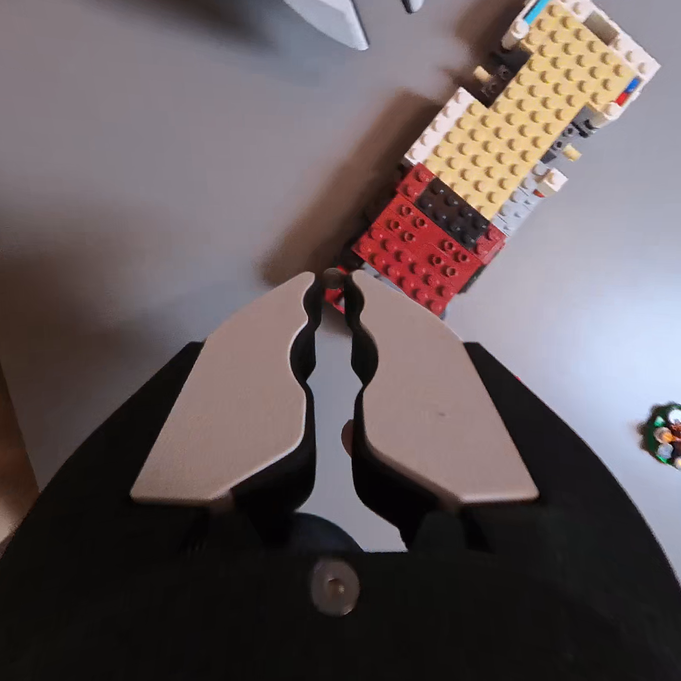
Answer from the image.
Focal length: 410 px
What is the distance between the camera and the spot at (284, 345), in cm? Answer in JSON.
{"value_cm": 9.5}
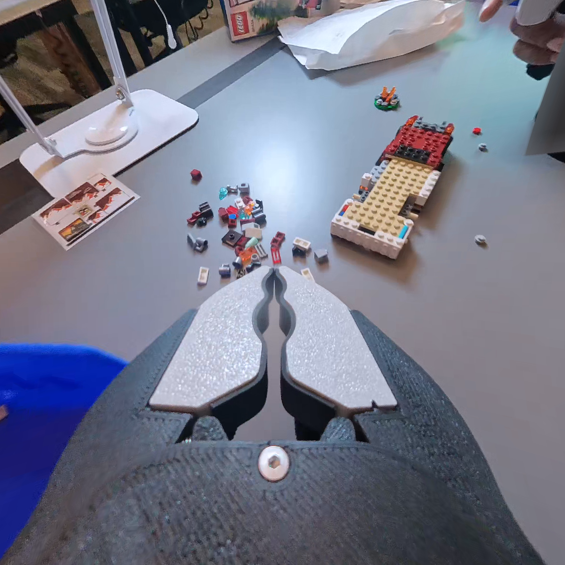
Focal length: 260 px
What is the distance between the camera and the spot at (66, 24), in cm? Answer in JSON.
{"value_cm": 129.4}
